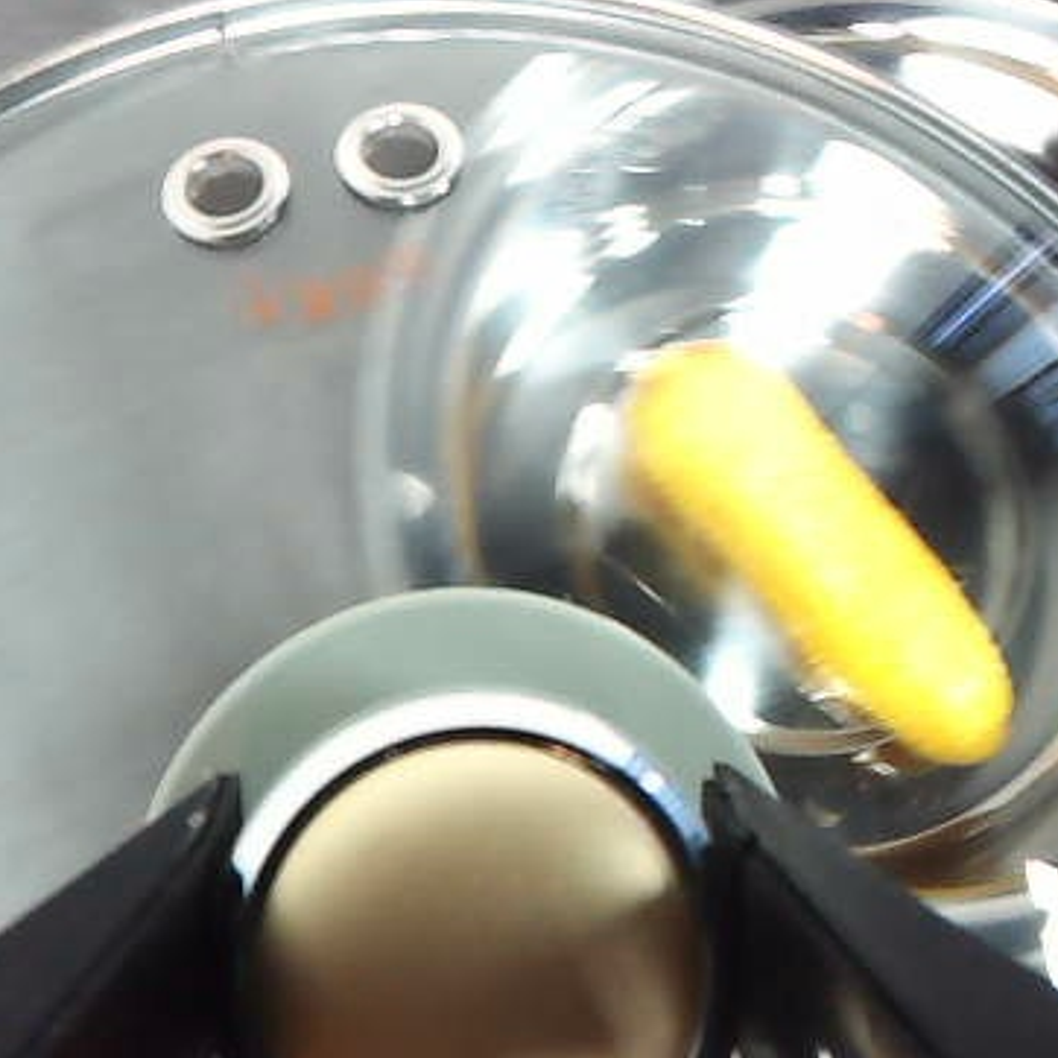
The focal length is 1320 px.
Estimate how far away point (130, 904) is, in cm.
10.1
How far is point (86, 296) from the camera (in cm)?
37.6
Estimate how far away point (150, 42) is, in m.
0.196
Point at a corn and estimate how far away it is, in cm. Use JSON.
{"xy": [737, 466], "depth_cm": 32.2}
